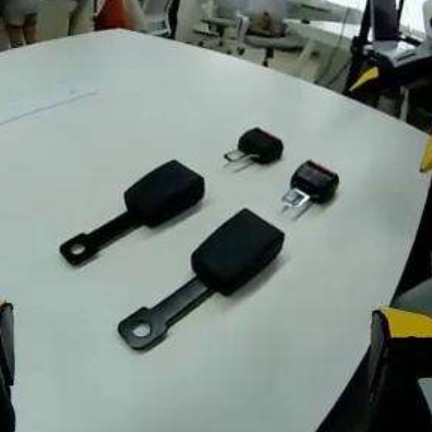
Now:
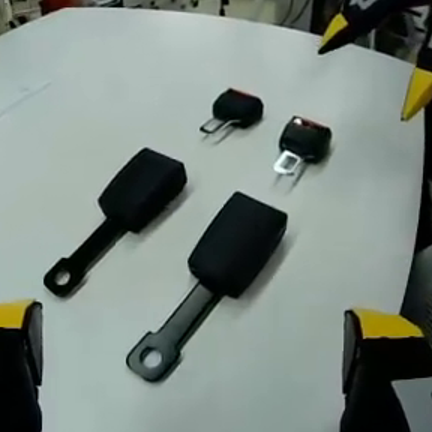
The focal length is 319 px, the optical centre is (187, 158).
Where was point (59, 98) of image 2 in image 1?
[102, 105]
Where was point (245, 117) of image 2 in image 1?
[265, 153]
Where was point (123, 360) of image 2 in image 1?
[115, 326]
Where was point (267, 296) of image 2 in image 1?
[255, 300]
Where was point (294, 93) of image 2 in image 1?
[313, 142]
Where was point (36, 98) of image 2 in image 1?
[82, 101]
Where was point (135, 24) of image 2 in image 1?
[181, 57]
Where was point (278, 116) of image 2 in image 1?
[294, 159]
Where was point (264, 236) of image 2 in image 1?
[262, 248]
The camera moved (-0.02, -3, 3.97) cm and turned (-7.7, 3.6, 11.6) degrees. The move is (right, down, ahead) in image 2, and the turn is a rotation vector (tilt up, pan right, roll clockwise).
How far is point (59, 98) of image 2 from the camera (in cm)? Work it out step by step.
In image 1: (102, 105)
Lens distortion: too large to triangulate
Depth ≈ 45.3 cm
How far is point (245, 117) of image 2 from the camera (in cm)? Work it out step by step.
In image 1: (265, 153)
Lens distortion: small
With the camera's turn undone = (265, 153) rotated by (7.7, -3.6, -11.6) degrees = (238, 97)
Shift in y = 97 − 117 = -20 px
Pixels from centre = 97 − 158 = -61 px
Depth = (focal length × move down − pixels from centre × move ahead) / shift = (319 × (-3) − (-61) × 3.97) / (-20) = (-957 − (-242.17)) / (-20) = -714.83 / (-20) = 35.7 cm
